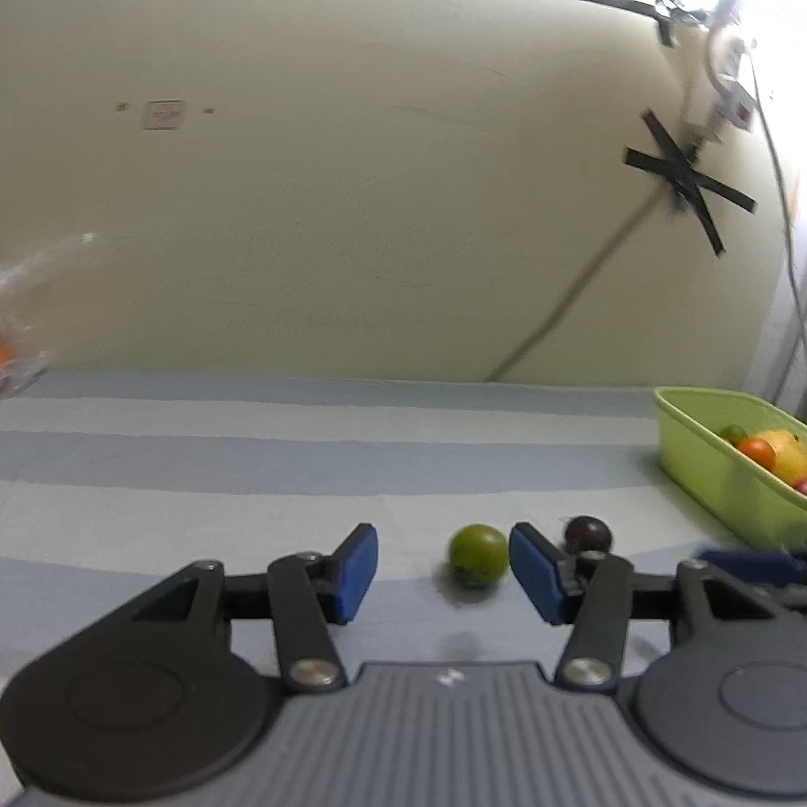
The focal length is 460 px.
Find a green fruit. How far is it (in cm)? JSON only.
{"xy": [478, 550], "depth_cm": 18.7}
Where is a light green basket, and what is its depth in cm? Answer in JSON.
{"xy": [761, 508], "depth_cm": 23.4}
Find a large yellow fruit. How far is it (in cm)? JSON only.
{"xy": [792, 466], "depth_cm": 24.8}
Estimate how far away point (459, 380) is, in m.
0.454
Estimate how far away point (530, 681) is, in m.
0.057
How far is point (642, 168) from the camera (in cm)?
39.4
